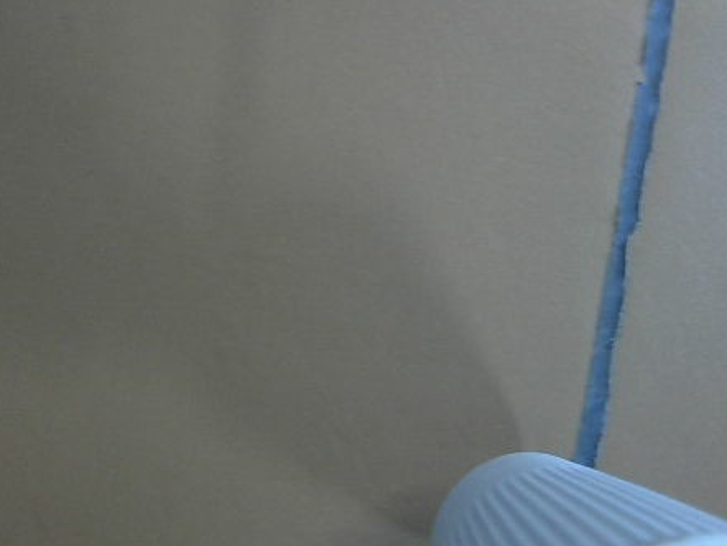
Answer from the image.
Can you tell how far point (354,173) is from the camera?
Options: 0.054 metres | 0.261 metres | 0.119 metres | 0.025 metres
0.261 metres

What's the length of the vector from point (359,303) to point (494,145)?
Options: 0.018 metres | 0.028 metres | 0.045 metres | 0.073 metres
0.073 metres

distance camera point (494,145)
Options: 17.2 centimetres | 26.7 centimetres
26.7 centimetres

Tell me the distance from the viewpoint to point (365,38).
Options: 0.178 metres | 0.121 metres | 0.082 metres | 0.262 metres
0.262 metres

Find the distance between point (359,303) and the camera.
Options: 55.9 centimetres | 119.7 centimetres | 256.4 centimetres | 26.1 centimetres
26.1 centimetres

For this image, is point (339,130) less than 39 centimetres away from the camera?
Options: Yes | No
Yes

